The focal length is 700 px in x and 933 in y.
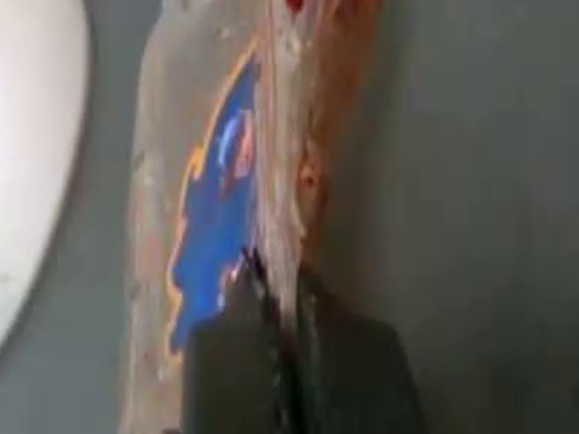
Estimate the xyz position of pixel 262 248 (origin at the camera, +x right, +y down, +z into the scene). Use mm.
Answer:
(-5, 5, 138)

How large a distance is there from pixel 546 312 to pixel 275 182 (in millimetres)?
65

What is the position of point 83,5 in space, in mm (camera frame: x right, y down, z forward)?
(-94, -71, 320)

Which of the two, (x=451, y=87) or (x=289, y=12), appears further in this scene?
(x=451, y=87)

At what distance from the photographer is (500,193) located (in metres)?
0.172

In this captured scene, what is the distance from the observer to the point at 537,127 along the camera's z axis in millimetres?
171

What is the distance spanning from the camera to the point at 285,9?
5.53 inches

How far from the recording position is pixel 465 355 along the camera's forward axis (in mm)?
165

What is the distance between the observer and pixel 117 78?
11.70 inches

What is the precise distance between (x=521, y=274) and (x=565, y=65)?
0.038 m

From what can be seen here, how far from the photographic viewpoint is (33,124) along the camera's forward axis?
0.271 meters

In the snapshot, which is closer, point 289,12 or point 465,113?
point 289,12

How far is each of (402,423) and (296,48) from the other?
5.8cm

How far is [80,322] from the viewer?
0.266m

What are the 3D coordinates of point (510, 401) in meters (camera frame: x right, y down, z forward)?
(0.047, 0.030, 0.155)

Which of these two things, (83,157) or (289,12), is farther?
(83,157)

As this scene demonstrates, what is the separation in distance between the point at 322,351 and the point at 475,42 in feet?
0.314

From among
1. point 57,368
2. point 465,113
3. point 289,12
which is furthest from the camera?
point 57,368

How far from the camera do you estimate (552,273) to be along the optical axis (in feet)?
0.518

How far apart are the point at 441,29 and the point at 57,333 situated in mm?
171

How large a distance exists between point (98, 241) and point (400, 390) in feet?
0.610

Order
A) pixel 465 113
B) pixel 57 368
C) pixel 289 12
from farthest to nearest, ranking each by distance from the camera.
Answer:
pixel 57 368
pixel 465 113
pixel 289 12

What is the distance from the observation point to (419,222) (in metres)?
0.183
